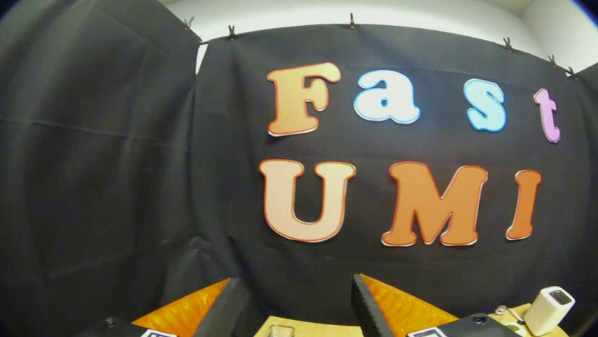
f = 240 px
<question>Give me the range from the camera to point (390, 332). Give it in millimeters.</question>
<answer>69 millimeters, roughly.</answer>
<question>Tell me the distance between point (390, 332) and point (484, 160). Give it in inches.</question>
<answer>Just about 32.5 inches.</answer>
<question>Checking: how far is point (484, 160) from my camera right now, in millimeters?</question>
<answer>About 627 millimeters from the camera.</answer>
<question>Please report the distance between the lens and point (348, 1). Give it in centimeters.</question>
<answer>Roughly 86.1 centimeters.</answer>
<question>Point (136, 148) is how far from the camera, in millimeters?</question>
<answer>Maybe 576 millimeters.</answer>
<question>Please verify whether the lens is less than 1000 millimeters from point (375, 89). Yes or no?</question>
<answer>yes</answer>
